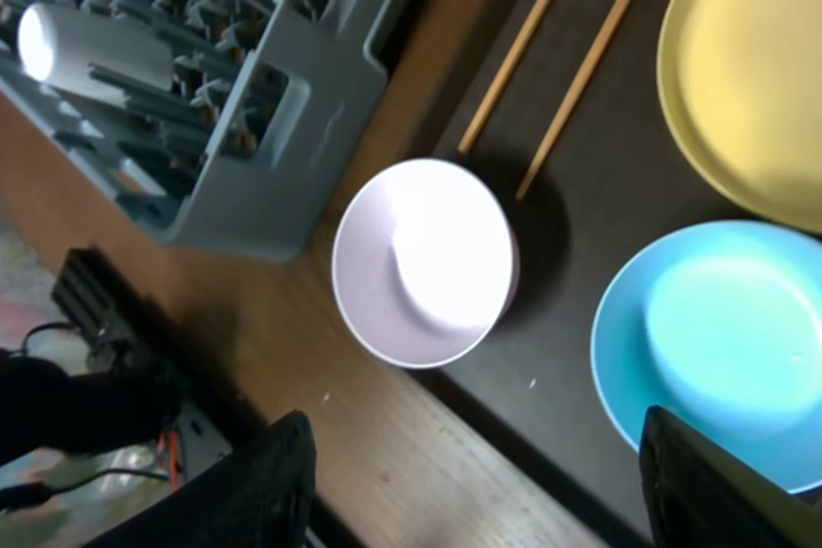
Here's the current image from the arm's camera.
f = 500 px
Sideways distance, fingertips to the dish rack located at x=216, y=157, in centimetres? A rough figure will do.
Left: 15 cm
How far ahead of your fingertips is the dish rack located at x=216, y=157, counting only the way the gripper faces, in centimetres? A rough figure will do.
22 cm
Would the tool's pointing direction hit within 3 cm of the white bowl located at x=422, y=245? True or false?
False
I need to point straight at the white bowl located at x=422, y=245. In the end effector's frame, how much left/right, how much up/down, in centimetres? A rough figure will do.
Left: 3 cm; down: 5 cm
